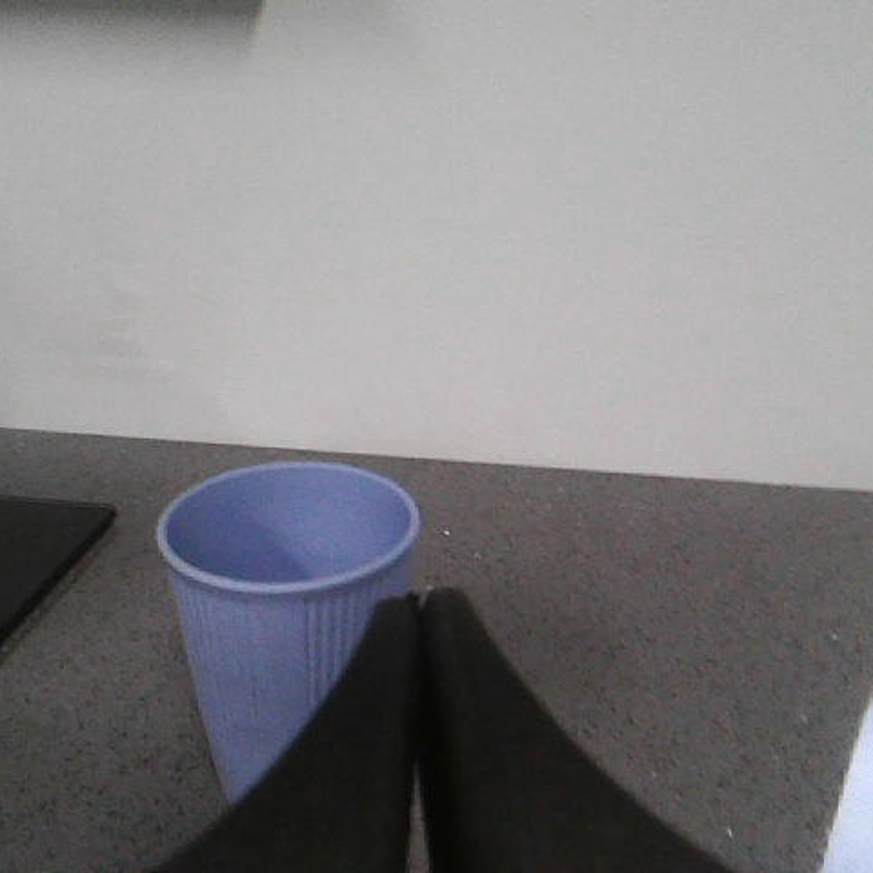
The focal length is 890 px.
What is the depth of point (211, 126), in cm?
52.2
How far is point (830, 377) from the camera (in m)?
0.52
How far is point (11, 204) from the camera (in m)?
0.54
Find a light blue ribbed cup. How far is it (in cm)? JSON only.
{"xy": [284, 553], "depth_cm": 32.5}
